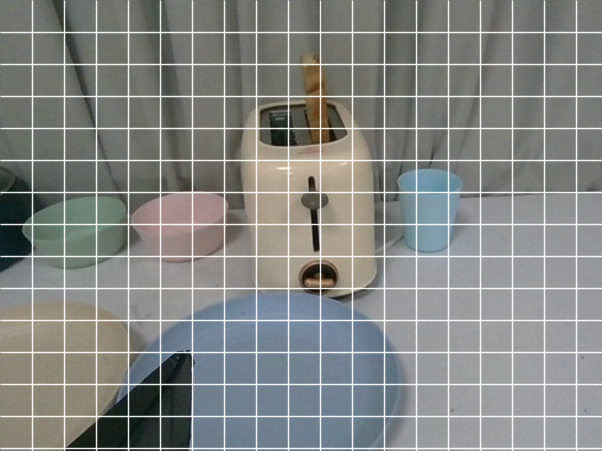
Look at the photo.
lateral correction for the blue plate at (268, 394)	Left
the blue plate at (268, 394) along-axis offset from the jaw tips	233mm
